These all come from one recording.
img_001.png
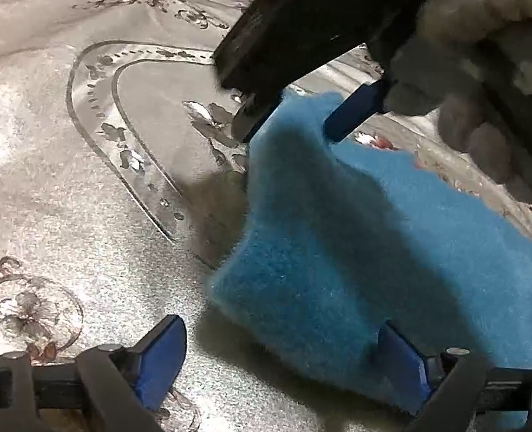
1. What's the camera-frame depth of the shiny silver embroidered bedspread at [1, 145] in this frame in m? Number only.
0.187
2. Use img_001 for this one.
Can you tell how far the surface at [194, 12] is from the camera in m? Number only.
0.465
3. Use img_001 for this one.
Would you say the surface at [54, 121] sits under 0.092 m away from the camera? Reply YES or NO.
NO
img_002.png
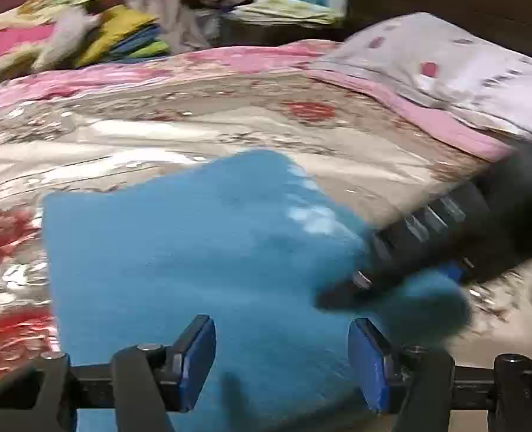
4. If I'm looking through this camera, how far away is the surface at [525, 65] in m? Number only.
0.680
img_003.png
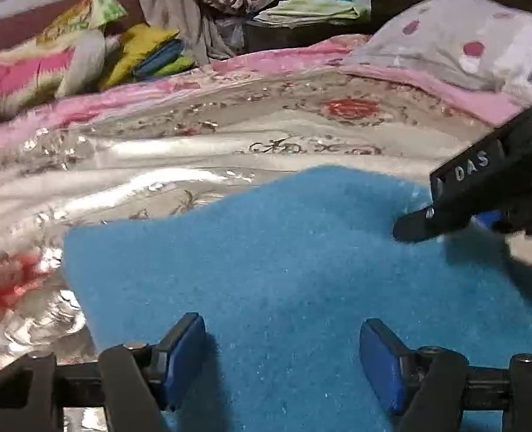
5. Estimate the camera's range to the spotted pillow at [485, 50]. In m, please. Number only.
0.643
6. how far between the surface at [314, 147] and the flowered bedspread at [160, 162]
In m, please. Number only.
0.197
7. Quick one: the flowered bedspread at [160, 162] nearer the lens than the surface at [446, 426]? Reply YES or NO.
NO
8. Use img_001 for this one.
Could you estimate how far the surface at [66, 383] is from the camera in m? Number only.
0.088
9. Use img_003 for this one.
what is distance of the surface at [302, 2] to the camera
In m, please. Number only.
1.540
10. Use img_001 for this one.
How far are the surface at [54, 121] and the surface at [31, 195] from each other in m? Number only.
0.063
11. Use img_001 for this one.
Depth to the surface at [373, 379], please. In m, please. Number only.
0.158
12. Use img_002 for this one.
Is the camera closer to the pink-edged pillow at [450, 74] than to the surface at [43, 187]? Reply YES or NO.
NO
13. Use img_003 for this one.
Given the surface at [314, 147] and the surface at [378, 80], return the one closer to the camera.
surface at [314, 147]
